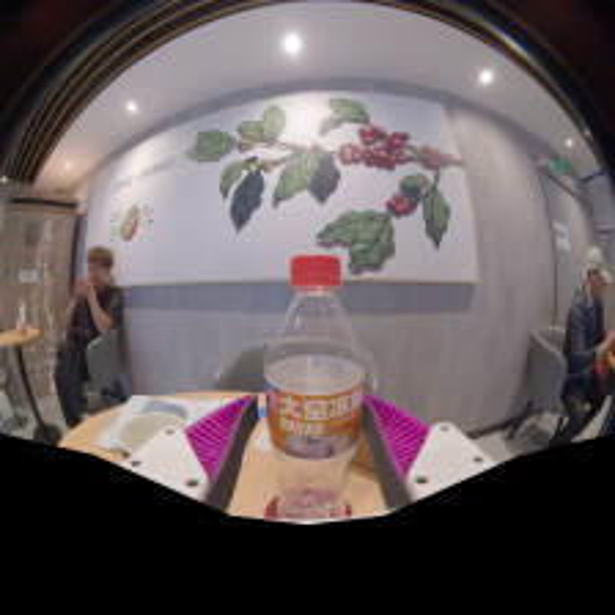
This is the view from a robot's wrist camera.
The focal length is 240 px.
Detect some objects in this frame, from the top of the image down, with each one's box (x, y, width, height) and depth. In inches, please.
1. coffee plant wall painting: [187, 96, 277, 179], 44.4 in
2. gray chair: [211, 338, 168, 57], 37.1 in
3. white bowl: [118, 412, 69, 44], 6.5 in

